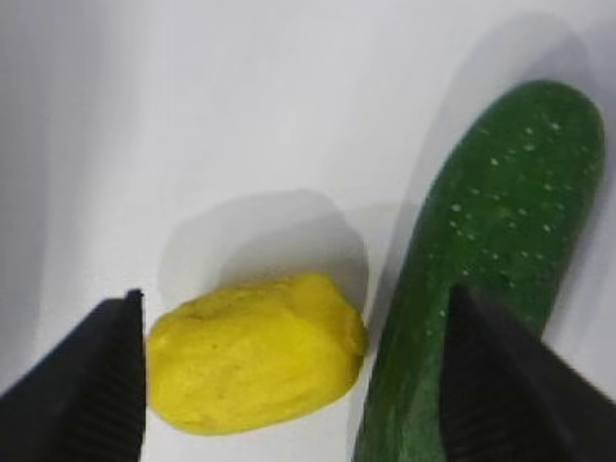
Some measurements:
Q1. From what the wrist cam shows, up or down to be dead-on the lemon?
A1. Down from the camera's view.

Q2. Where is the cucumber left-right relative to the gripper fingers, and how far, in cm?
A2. Around 6.6 centimetres right.

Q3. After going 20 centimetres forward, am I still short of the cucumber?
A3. no

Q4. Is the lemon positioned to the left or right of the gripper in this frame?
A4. That's left.

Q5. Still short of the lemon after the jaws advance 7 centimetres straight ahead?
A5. yes

